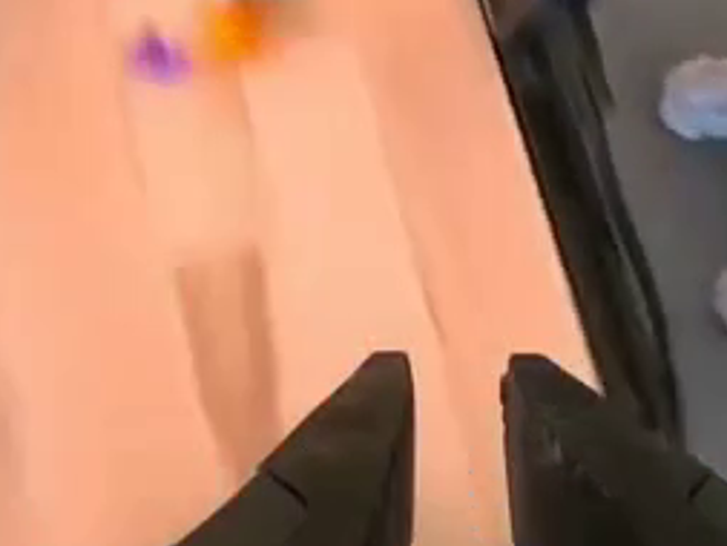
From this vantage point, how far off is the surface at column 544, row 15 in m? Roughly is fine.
~0.31 m
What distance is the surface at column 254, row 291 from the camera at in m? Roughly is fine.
~0.32 m
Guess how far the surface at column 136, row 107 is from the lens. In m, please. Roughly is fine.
~0.33 m
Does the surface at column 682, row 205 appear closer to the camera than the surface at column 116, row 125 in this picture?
nope
